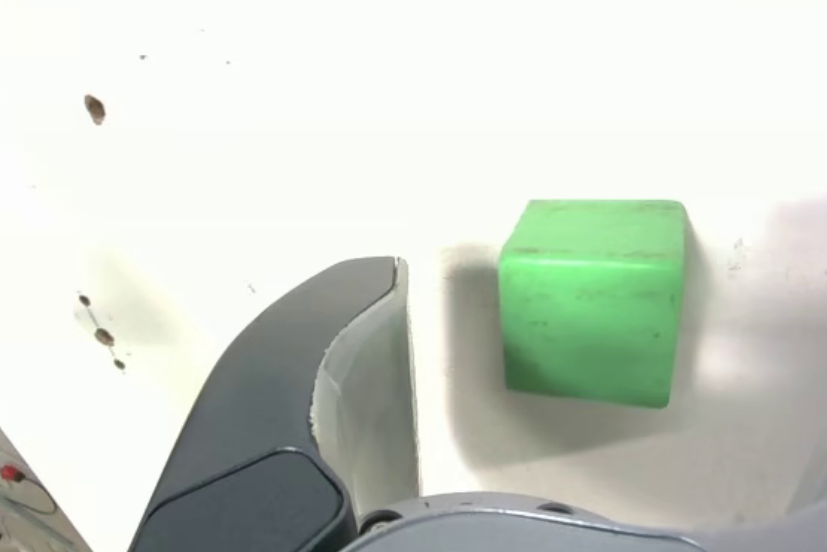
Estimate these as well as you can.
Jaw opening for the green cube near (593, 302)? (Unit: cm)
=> Just about 3.9 cm.
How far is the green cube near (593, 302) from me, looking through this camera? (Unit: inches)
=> Estimated at 5.1 in.
